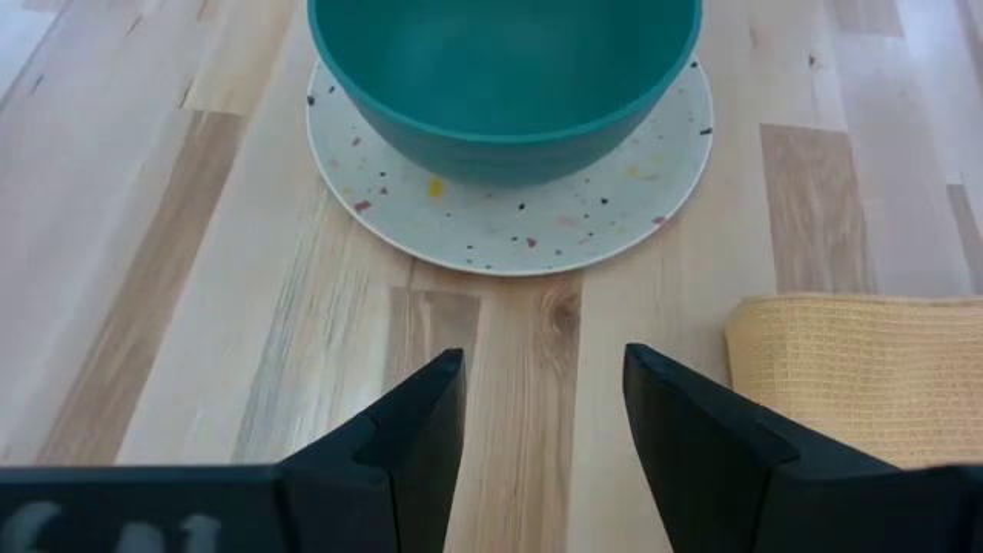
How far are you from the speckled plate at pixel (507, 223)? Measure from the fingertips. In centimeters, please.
12.8 centimeters.

